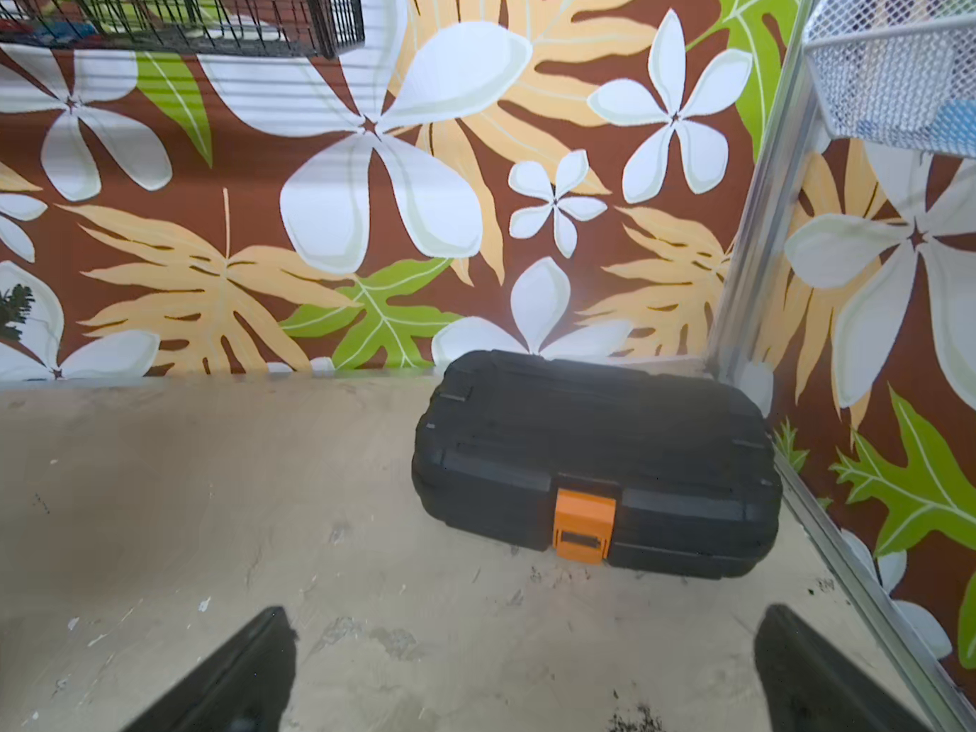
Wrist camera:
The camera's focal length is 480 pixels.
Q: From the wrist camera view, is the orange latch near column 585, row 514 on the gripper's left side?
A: No.
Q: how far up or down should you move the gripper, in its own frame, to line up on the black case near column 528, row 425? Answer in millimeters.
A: 100 mm down.
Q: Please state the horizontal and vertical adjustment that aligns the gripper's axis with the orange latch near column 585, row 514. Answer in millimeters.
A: 37 mm to the right; 123 mm down.
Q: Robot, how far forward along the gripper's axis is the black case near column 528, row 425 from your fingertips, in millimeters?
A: About 219 mm.
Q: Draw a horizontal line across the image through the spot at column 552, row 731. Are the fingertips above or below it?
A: Above.
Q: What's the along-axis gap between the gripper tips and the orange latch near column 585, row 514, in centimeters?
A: About 16.2 cm.
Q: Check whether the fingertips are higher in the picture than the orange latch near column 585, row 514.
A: No.
